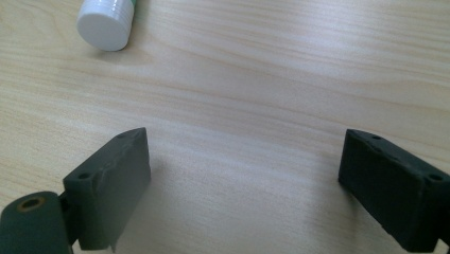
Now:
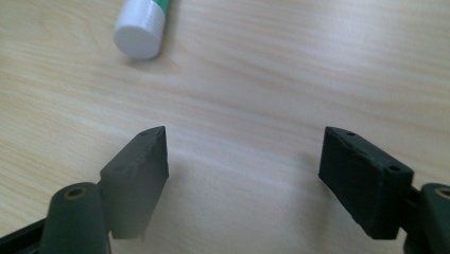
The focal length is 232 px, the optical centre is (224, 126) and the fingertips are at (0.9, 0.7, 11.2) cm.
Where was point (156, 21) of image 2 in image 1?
[124, 10]
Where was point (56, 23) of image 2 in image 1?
[17, 18]
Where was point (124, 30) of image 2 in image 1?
[88, 18]
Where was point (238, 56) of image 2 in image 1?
[213, 44]
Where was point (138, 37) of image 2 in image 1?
[105, 27]
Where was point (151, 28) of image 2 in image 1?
[118, 17]
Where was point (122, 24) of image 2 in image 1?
[86, 13]
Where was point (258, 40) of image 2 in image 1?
[234, 28]
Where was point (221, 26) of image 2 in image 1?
[194, 15]
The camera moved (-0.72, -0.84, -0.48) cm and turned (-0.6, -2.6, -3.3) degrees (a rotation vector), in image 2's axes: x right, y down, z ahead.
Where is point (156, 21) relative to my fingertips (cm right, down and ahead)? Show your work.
In image 1: (124, 10)
Lens distortion: small
With the camera's turn undone = (124, 10) rotated by (0.6, 2.6, 3.3) degrees = (143, 4)
Shift in y = 4 − 21 = -17 px
Pixels from centre = 4 − 126 = -122 px
Depth = (focal length × move down − pixels from centre × move ahead) ÷ shift = (232 × (-0.84) − (-122) × (-0.48)) ÷ (-17) = (-194.88 − 58.56) ÷ (-17) = -253.44 ÷ (-17) = 14.9 cm
Right of the camera = (x − centre x) × depth ÷ focal length = (156 − 224) × 14.9 ÷ 232 = -4.4 cm
Down from the camera = (y − centre y) × depth ÷ focal length = (21 − 126) × 14.9 ÷ 232 = -6.7 cm
Offset = (right, down, depth) − fingertips = (-4.4, -6.7, 14.9) − (0.9, 0.7, 11.2) = (-5.3, -7.4, 3.7) cm
Between the fingers? no
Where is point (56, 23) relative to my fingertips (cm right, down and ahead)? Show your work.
In image 1: (17, 18)
Lens distortion: small
With the camera's turn undone = (17, 18) rotated by (0.6, 2.6, 3.3) degrees = (41, 8)
Shift in x = 41 − 56 = -15 px
Pixels from centre = 41 − 224 = -183 px
Depth = (focal length × move right − pixels from centre × move ahead) ÷ shift = (232 × (-0.72) − (-183) × (-0.48)) ÷ (-15) = (-167.04 − 87.84) ÷ (-15) = -254.88 ÷ (-15) = 17.0 cm
Right of the camera ≈ -12.5 cm
Down from the camera ≈ -7.7 cm
Offset = (right, down, depth) − fingertips = (-12.5, -7.7, 17.0) − (0.9, 0.7, 11.2) = (-13.4, -8.4, 5.8) cm
Between the fingers? no
